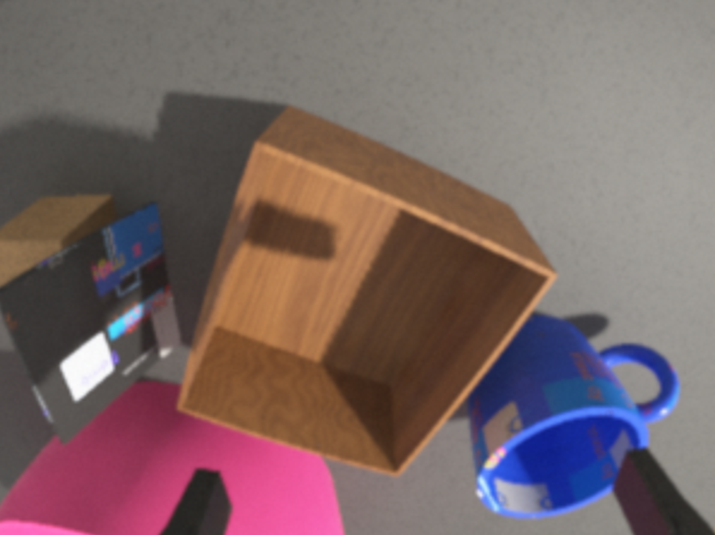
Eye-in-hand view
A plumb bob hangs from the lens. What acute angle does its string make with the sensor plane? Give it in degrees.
61°.

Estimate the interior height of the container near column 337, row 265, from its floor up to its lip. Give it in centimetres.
5.8 centimetres.

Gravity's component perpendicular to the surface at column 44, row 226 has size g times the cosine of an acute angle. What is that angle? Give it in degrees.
90°.

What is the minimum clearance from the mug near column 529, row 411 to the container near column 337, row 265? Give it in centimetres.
2.1 centimetres.

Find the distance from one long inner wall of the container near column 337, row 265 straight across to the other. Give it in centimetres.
9.8 centimetres.

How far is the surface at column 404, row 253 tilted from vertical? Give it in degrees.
90°.

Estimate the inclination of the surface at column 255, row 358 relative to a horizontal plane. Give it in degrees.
90°.

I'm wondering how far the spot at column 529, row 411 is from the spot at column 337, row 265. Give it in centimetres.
10.4 centimetres.

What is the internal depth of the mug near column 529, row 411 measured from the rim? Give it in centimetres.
6.6 centimetres.

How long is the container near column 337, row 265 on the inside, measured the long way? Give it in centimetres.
11.3 centimetres.

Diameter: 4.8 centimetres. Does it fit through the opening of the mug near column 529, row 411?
Yep.

